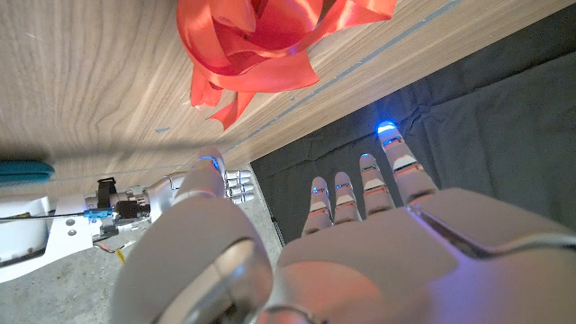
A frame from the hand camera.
Operator: i need the depth for the ribbon at <256, 45>
Robot: 16.4 centimeters
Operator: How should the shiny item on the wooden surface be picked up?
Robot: Pinch it gently so the loops aren't crushed.
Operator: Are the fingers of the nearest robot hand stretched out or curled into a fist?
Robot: The fingers of the nearest hand are stretched out rather than curled into a fist.
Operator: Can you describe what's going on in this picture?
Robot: A robot hand with pale, jointed fingers reaches out near a wood-grain surface, with blue light glowing at a fingertip. A bundle of glossy red ribbon lies on the surface, and another robot hand and arm can be seen off to the left. Dark cloth and a grey floor fill other parts of the view.
